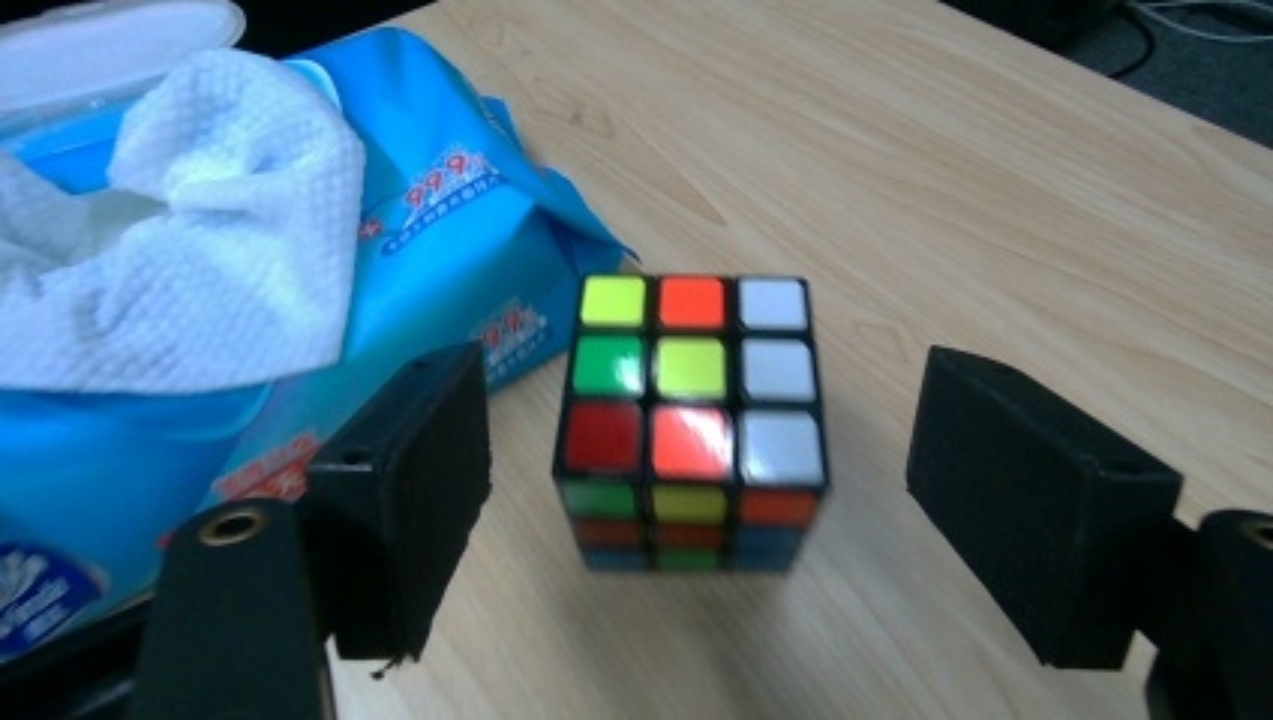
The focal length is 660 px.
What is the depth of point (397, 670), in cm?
16.2
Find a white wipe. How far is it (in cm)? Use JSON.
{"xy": [211, 271], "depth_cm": 15.9}
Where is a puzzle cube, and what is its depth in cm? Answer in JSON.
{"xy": [689, 421], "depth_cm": 13.5}
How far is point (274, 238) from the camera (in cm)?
16.3
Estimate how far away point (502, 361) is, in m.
0.199
